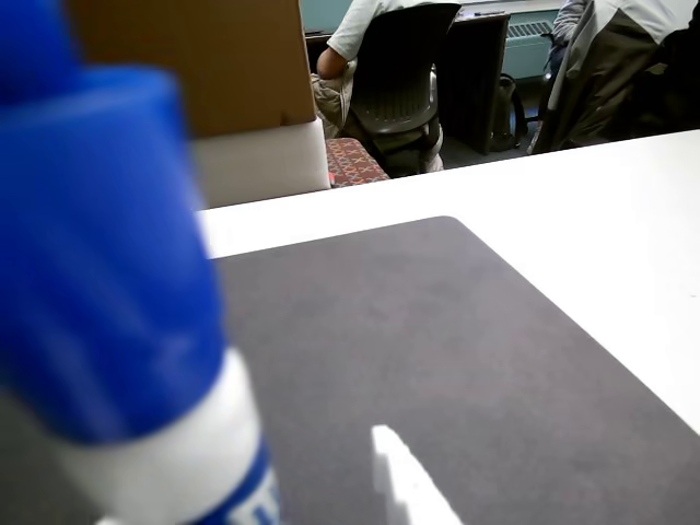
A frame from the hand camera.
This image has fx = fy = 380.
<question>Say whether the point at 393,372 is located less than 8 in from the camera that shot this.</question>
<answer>Yep</answer>
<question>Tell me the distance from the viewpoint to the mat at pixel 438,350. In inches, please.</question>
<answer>6.0 in</answer>
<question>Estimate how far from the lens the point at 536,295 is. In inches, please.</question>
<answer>6.9 in</answer>
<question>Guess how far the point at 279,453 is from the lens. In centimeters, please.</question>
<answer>12.4 cm</answer>
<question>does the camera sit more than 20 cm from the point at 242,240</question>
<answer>Yep</answer>
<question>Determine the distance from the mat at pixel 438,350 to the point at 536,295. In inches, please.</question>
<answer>2.3 in</answer>
